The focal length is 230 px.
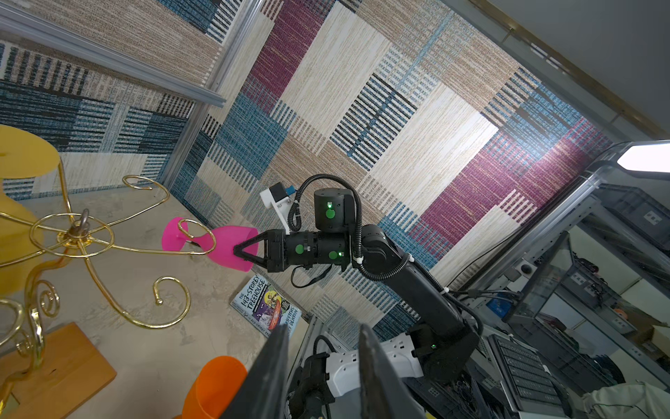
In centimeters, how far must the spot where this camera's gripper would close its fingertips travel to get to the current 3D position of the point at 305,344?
73.0

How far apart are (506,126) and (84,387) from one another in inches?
39.93

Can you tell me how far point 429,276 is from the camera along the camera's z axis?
442 millimetres

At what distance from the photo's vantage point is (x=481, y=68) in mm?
612

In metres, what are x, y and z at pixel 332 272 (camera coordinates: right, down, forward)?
(0.036, 0.227, 0.814)

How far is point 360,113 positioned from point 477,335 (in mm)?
573

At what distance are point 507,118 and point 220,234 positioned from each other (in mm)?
760

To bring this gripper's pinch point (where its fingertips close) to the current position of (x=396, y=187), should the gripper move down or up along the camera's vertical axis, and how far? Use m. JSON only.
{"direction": "up", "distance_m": 0.094}

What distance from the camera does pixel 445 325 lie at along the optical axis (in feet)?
1.42

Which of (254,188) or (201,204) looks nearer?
(254,188)

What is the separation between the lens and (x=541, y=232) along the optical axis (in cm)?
63.6

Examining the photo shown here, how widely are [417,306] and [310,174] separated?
48.5 centimetres

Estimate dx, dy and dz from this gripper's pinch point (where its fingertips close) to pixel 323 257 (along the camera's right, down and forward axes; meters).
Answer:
(0.003, 0.039, 0.313)

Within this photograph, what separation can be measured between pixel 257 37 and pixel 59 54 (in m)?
0.47

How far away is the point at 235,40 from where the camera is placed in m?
0.74

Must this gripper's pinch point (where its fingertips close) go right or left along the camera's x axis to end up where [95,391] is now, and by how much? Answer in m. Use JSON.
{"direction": "left", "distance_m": 0.359}

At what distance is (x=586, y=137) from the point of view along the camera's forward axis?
600mm

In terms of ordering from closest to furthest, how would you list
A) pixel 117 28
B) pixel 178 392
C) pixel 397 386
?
pixel 397 386
pixel 178 392
pixel 117 28

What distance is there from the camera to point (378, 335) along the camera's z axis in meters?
0.83

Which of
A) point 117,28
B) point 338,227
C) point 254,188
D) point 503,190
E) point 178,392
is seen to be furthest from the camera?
point 254,188

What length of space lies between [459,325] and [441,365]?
0.08 metres

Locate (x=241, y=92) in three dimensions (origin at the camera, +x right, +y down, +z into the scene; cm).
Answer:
(-26.7, -34.4, 78.3)

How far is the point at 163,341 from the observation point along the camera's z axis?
1.628 feet

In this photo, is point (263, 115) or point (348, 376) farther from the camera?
point (263, 115)

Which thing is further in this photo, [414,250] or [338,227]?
[414,250]

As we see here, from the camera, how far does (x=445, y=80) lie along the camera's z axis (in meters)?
0.64

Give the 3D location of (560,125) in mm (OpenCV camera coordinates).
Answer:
(618, -185, 604)
